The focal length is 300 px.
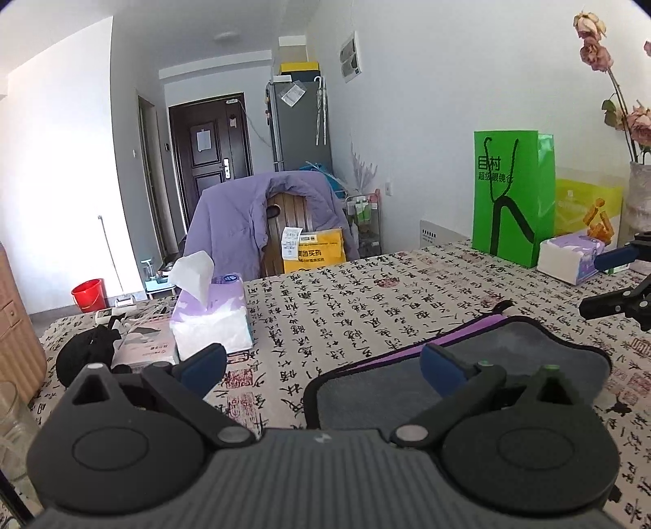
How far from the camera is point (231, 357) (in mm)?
370

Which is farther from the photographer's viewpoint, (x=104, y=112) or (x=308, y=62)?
(x=308, y=62)

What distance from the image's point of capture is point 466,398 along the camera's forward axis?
0.07 meters

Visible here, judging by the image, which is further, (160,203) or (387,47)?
(160,203)

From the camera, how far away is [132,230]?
2.38 metres

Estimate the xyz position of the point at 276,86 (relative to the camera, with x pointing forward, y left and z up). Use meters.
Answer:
(2.592, 0.470, 1.824)

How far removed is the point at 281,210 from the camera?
1011 millimetres

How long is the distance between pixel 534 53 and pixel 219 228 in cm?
118.8

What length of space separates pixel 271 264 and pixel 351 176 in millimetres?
1797

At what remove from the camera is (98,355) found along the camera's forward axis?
0.954ft

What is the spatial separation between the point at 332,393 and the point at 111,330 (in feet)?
1.09

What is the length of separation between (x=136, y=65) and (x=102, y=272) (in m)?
2.33

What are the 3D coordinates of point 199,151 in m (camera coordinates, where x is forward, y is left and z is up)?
(4.119, 1.896, 1.827)

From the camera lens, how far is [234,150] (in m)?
4.28

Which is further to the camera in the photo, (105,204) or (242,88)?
(242,88)

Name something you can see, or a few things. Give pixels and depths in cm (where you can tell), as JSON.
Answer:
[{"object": "grey towel", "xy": [509, 362]}, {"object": "purple coat", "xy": [261, 220], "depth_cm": 93.7}, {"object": "tissue box", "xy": [210, 318], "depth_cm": 35.2}]

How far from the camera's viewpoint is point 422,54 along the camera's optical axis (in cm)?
115.9

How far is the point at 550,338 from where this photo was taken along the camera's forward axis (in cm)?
28.4
